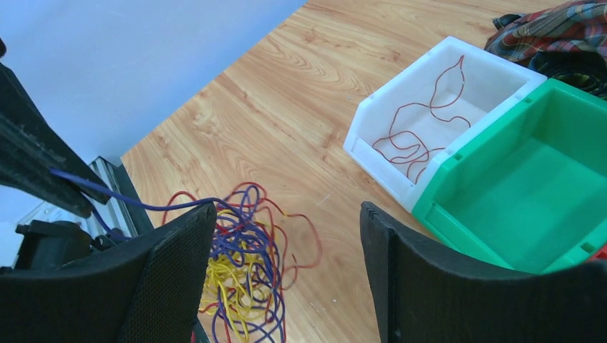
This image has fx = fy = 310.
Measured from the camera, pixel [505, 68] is 32.0 cm away.
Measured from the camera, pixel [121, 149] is 64.3 cm away.
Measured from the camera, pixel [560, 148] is 32.6 cm away.
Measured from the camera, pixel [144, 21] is 54.4 cm away.
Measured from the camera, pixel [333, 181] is 41.0 cm away.
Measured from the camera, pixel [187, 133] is 57.1 cm away.
